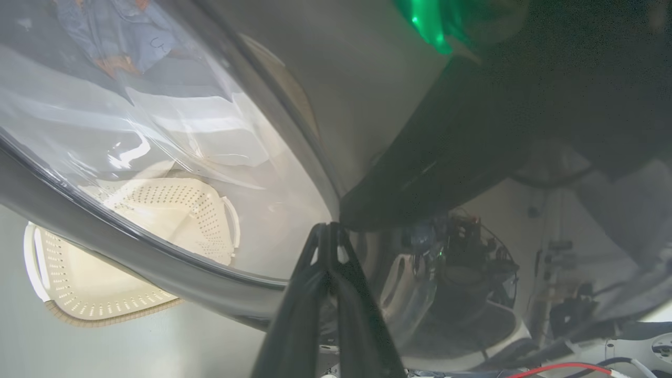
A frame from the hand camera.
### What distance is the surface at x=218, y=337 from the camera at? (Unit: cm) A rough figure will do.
52

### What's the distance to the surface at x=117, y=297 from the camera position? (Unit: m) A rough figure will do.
0.43

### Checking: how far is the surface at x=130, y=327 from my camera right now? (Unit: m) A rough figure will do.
0.44

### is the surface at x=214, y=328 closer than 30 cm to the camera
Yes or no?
No.

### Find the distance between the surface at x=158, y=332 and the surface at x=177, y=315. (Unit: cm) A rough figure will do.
4

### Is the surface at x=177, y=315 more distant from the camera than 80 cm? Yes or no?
No.

